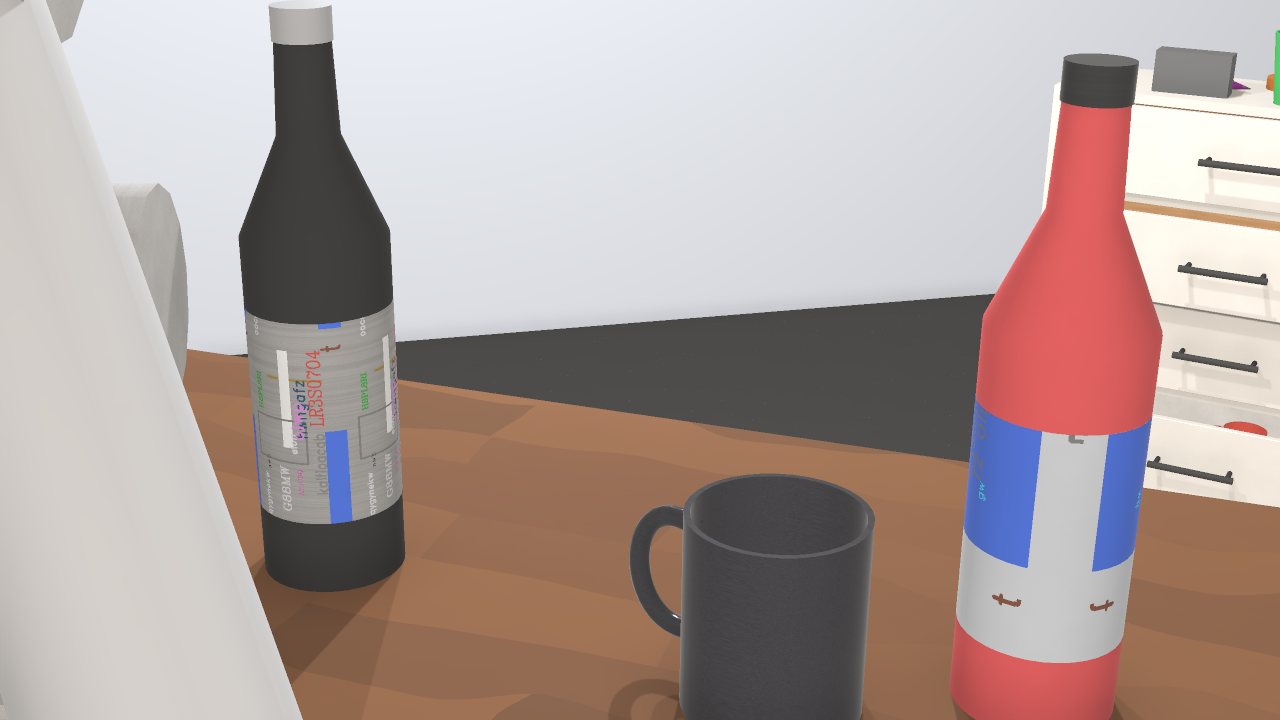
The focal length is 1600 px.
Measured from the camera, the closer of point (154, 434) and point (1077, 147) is point (154, 434).
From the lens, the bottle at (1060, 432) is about 26.6 inches away.
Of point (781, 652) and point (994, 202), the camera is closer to point (781, 652).
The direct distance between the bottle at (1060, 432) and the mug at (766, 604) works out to 5.7 inches.
